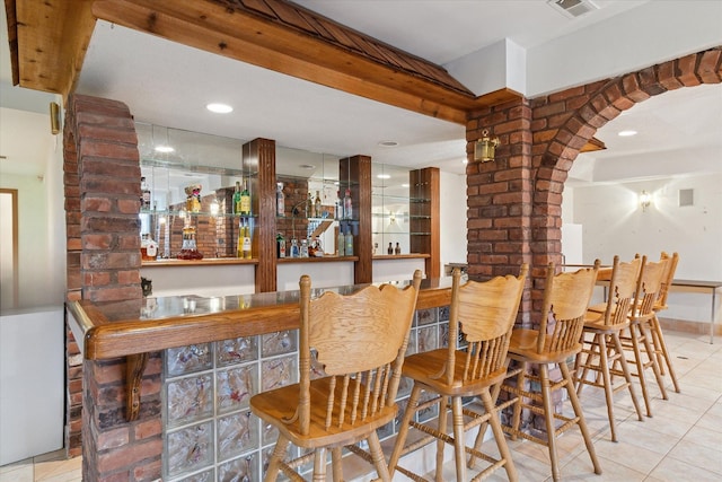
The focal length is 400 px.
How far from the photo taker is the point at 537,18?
2123 millimetres

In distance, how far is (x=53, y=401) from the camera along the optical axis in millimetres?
2596

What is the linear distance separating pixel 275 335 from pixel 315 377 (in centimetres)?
34

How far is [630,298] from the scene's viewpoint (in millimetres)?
2652

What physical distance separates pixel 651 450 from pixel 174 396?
103 inches

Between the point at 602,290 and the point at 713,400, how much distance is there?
11.2ft

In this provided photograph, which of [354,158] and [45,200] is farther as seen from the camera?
[45,200]

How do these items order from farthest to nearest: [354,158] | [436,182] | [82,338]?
[436,182], [354,158], [82,338]

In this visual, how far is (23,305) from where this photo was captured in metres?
2.99

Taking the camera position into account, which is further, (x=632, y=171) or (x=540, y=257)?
(x=632, y=171)

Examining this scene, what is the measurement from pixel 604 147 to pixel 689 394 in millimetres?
2373

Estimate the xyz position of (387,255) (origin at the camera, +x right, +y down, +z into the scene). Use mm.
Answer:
(305, 169, 4629)

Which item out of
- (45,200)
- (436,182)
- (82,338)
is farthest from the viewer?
(45,200)

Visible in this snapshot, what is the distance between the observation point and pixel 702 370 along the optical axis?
3.81 m

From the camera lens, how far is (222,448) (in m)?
1.62

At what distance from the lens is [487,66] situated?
2.42m

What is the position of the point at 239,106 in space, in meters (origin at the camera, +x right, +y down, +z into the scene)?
(-0.77, -0.85, 2.56)

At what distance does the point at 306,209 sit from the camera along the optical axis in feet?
13.5

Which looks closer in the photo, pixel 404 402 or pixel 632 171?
pixel 404 402

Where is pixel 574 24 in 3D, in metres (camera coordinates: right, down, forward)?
(1.17, -1.18, 2.19)

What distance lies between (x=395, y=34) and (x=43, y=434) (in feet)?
10.7

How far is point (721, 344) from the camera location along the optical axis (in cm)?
476

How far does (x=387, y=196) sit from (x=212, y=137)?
2209 mm
